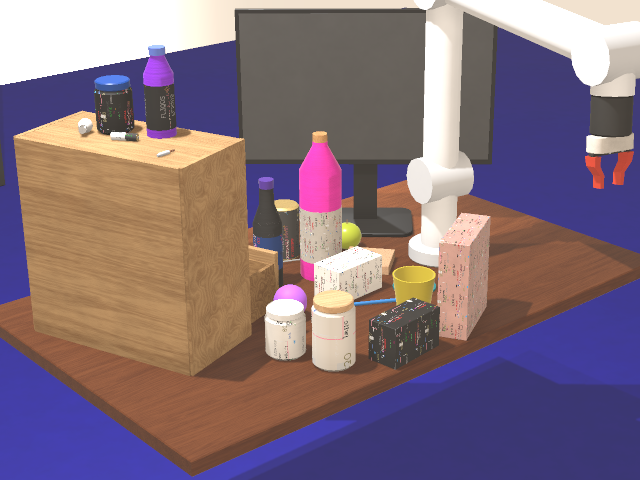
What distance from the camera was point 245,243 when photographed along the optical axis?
2.278m

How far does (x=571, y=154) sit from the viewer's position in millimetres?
5565

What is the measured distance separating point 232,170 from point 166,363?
36.9 centimetres

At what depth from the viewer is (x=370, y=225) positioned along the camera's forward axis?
9.364ft

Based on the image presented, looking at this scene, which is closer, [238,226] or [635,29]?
[635,29]

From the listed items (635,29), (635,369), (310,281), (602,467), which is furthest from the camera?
(635,369)

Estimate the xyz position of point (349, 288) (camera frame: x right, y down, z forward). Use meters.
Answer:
(0.059, 0.098, 2.480)

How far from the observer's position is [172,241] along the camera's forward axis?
2120 millimetres

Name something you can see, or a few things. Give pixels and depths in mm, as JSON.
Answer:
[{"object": "monitor", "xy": [354, 94], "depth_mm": 2770}]

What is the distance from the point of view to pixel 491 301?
248.6 centimetres

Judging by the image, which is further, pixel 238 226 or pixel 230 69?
pixel 230 69

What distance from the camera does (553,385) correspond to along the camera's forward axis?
11.757ft

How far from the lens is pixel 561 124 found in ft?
19.676

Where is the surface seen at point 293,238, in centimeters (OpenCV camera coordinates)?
(-5.8, -0.3, 267.4)

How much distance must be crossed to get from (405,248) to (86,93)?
13.799ft

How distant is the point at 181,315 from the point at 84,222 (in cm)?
24.8

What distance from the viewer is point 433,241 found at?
2.654 meters

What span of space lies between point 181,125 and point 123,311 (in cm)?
388.4
